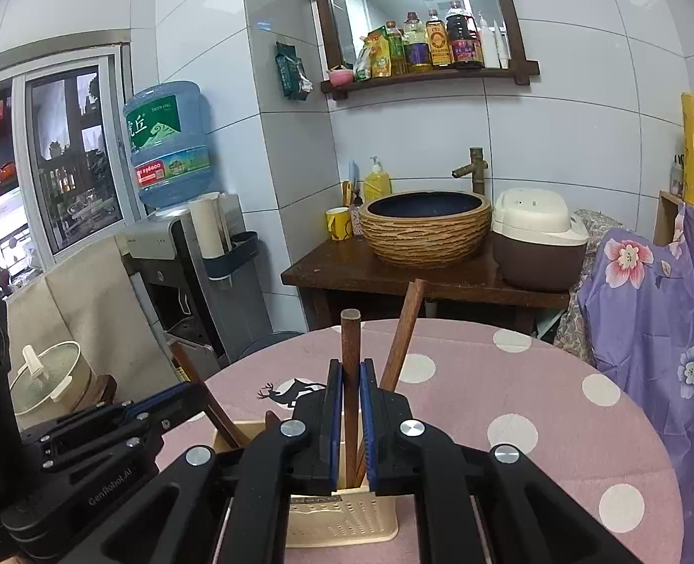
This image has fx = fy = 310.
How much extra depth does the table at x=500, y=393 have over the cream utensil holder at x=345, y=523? It's 7.4 inches farther away.
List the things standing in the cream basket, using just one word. Sticks
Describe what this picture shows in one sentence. A black gripper reaches over a round table with a pink dotted cloth toward wooden sticks in a cream basket, with a woven-look washbasin and a water dispenser behind.
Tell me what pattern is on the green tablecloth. The tablecloth is pink, not green, and it has white polka dots.
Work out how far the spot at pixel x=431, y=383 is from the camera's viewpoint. 17.0 inches from the camera.
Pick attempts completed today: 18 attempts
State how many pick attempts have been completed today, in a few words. 18 attempts
